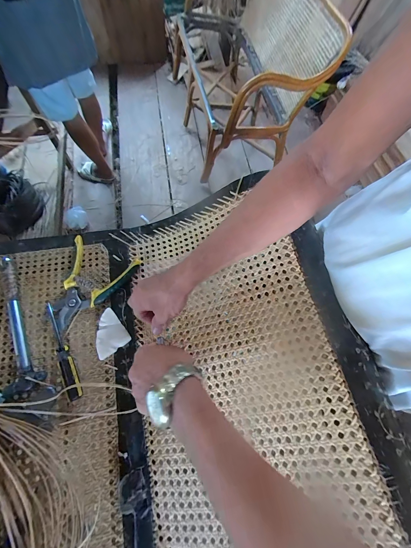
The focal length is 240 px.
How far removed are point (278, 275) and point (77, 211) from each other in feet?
4.159

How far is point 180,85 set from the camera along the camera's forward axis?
174.2cm

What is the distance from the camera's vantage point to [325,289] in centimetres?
36.0

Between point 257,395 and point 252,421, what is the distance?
35mm

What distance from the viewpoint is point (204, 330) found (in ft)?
1.321

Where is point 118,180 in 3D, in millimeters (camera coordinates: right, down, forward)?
(-542, -587, 1462)

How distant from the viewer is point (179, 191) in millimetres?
1466

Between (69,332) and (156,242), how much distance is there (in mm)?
234

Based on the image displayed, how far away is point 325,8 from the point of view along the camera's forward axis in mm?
1052

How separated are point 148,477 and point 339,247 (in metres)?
0.434

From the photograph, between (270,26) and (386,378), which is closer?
(386,378)

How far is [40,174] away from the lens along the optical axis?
131.3 cm

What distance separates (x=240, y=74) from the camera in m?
1.956

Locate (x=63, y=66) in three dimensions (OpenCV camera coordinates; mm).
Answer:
(-552, -808, 890)

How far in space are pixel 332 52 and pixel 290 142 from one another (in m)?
0.945

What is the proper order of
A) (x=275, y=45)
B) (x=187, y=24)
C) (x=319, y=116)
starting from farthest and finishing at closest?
(x=319, y=116)
(x=187, y=24)
(x=275, y=45)

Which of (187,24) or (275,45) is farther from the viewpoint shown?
(187,24)

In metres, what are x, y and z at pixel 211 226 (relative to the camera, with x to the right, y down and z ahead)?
(0.011, -0.092, 0.455)

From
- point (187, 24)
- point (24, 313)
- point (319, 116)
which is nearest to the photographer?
point (24, 313)

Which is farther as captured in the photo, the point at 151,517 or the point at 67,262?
the point at 67,262

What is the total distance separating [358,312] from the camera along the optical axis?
0.316 metres

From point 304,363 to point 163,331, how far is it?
0.228m

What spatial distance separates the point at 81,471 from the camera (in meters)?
0.360
